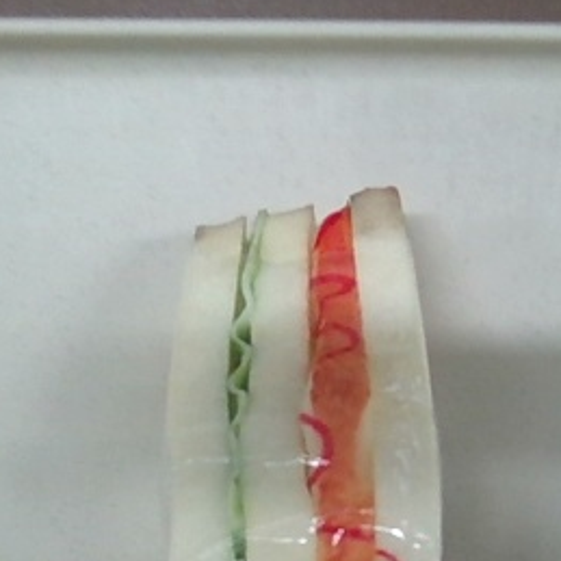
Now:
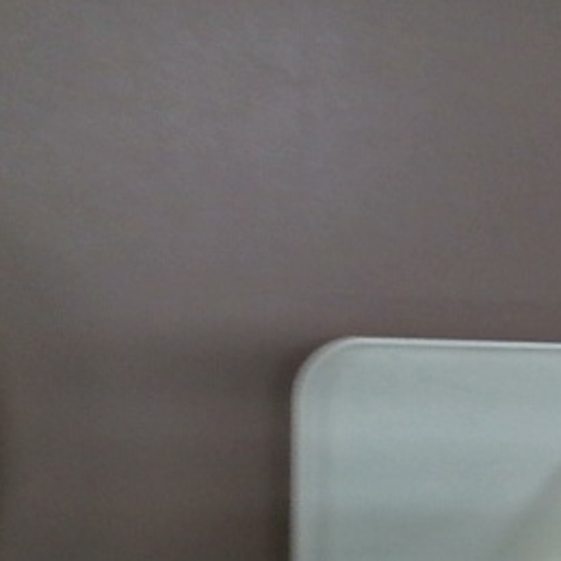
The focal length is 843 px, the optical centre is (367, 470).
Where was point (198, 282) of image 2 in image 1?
out of view
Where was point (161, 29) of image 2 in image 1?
out of view
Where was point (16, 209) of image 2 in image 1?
out of view
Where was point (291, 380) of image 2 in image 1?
out of view
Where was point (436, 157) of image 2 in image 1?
out of view
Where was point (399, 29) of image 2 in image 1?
out of view
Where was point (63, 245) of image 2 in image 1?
out of view
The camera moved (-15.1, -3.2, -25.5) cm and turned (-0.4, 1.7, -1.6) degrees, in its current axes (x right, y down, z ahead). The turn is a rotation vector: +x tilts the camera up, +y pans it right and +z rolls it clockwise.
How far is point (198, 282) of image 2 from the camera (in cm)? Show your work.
Match in image 1: out of view, so can't triangulate
Depth by eye ≈ 42.6 cm
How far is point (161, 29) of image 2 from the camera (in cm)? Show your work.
Match in image 1: out of view, so can't triangulate
Depth by eye ≈ 39.1 cm
